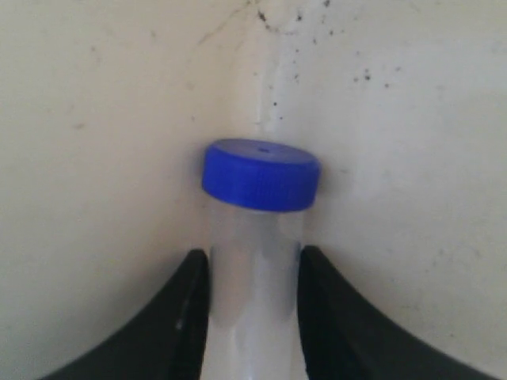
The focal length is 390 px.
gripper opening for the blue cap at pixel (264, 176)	3.0 centimeters
